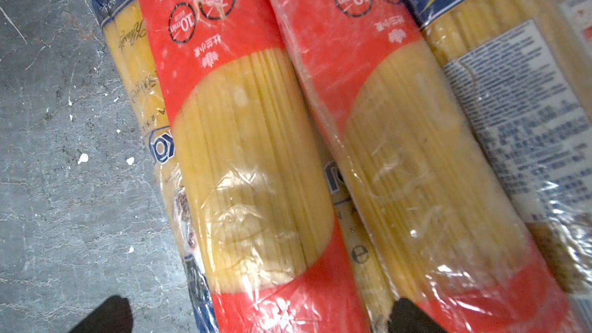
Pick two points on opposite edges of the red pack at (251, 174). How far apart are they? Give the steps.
Physical size ≈ 8.0 cm
Edge pixels: (186, 191), (321, 158)
Size in the image = sqrt((321 - 186)^2 + (191 - 158)^2) = 139 px
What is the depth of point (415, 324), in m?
0.08
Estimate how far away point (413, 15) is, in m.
0.15
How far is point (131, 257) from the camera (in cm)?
23.3
